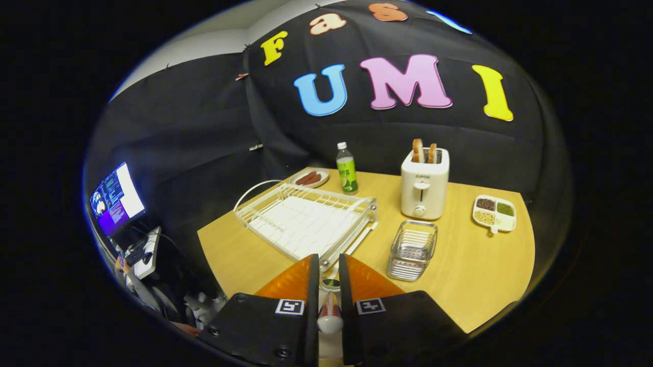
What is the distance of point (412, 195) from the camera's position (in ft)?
1.233

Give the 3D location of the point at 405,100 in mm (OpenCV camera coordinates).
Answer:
(295, -415, 528)

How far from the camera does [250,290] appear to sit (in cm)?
28.9

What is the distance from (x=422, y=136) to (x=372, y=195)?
0.354m

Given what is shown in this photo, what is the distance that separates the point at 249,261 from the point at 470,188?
76.4cm

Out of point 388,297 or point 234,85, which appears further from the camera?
point 234,85

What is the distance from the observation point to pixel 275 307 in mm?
59

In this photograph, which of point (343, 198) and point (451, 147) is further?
point (451, 147)

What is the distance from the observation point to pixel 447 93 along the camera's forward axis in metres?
0.409

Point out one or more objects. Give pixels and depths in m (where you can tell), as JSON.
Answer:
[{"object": "spoon", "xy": [330, 311]}, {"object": "wooden table", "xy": [479, 264]}, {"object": "green bottle", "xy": [346, 171], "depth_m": 0.556}, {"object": "white toaster", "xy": [424, 185], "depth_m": 0.330}, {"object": "small divided snack tray", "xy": [494, 212]}, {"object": "white dish rack", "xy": [306, 219], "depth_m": 0.498}]

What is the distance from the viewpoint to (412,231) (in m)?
0.280

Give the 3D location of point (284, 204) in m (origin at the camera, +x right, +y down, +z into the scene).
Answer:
(-0.177, 0.061, 0.610)

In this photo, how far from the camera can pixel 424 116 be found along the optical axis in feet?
1.729

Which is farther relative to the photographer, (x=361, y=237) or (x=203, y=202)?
(x=203, y=202)

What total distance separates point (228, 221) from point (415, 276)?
0.710m

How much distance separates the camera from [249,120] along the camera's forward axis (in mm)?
1011

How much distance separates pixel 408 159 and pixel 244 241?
0.575m

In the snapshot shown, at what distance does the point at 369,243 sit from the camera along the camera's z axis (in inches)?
14.95
